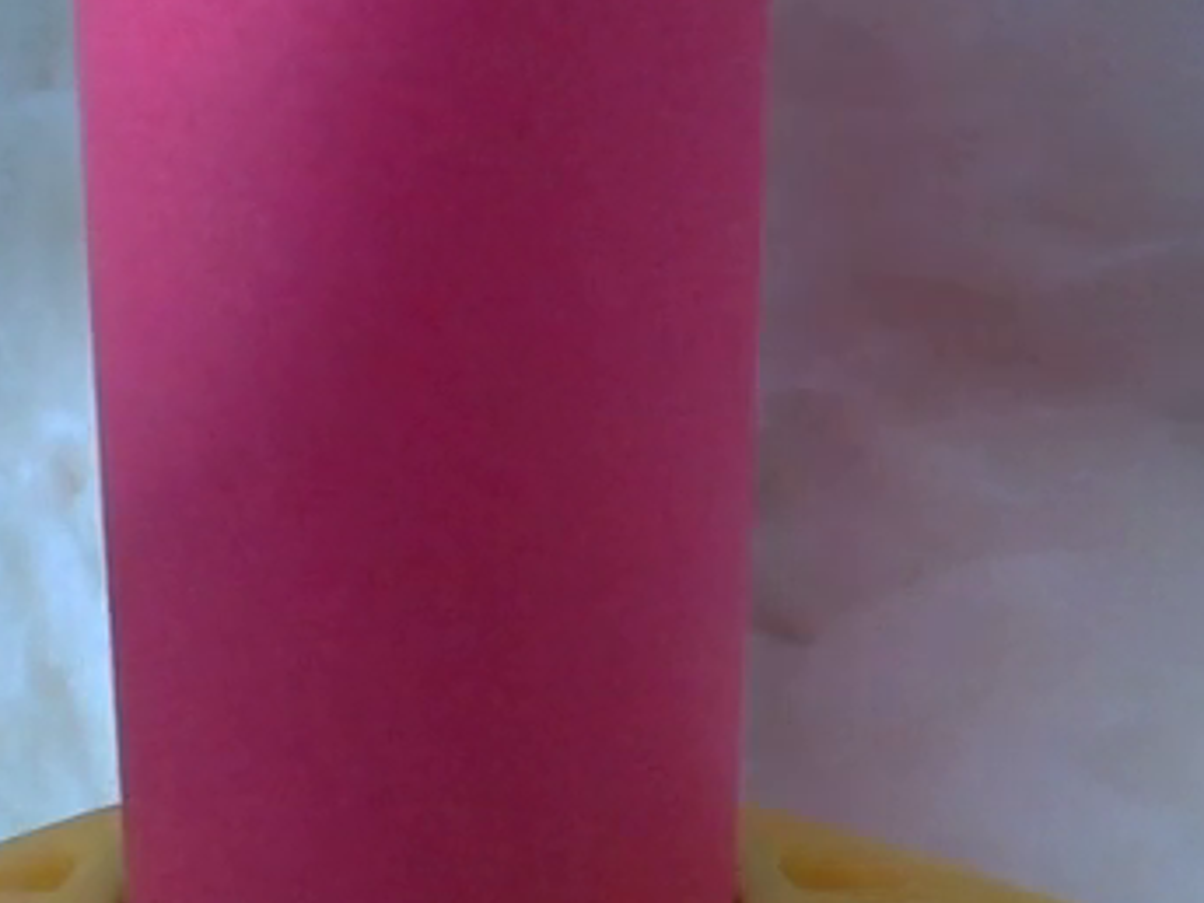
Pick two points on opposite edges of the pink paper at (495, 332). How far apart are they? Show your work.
Real size ≈ 3.2 cm
Endpoints: (99, 332), (754, 332)
Apparent size = 754 - 99 = 655 px
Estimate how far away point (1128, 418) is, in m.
0.12
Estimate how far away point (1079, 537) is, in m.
0.13
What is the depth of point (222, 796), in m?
0.07
